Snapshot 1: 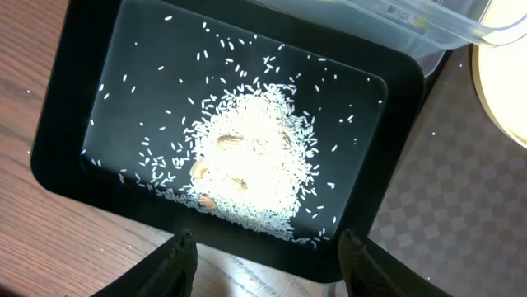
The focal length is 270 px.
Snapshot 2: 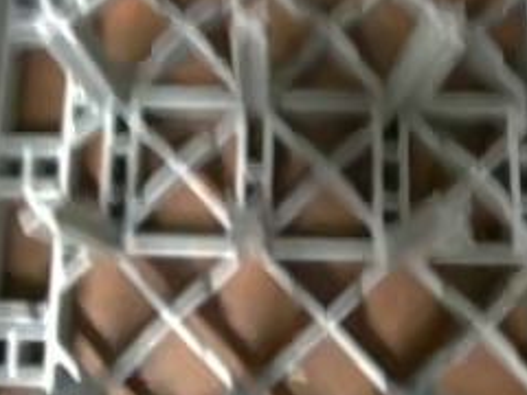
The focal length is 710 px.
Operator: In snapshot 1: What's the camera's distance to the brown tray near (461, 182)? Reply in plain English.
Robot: It's roughly 239 millimetres from the lens.
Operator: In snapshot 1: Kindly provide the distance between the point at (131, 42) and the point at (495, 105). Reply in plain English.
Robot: Around 320 millimetres.
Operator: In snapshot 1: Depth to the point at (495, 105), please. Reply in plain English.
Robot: The camera is 227 millimetres from the point at (495, 105).
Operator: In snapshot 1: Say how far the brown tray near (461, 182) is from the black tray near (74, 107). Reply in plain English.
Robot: It comes to 348 millimetres.
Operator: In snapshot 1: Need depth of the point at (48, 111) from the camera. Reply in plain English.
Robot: 209 millimetres.
